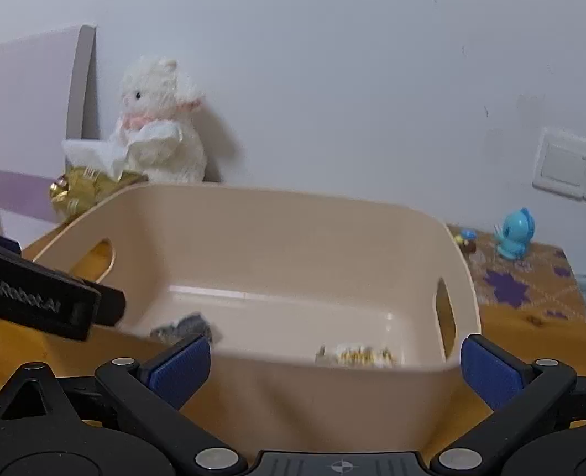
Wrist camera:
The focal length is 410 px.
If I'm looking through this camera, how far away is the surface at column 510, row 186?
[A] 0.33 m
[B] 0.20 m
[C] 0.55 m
C
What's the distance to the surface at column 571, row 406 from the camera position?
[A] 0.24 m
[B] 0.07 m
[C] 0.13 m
B
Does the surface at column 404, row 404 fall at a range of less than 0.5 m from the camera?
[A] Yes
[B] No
A
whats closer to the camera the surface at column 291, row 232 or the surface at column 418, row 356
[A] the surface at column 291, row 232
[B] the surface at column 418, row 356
B
